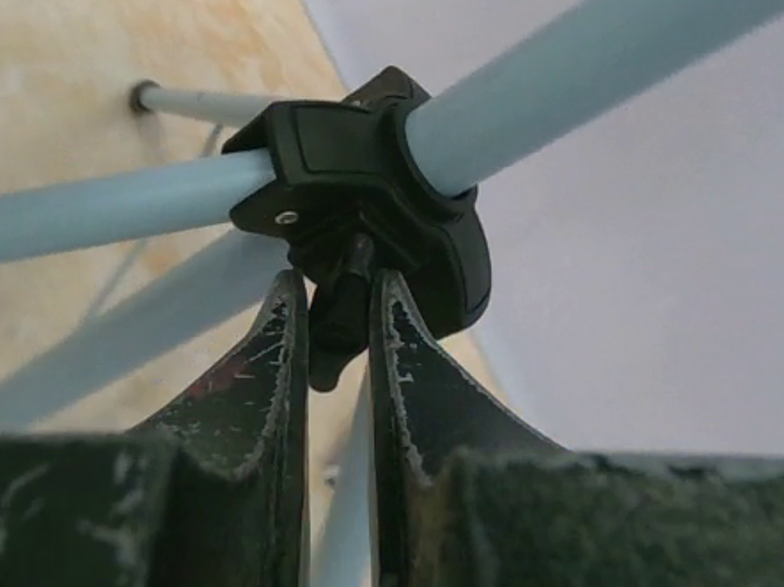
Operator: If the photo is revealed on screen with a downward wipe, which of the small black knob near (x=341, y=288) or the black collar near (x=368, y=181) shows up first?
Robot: the black collar
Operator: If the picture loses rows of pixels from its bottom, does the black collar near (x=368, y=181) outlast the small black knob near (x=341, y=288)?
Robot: yes
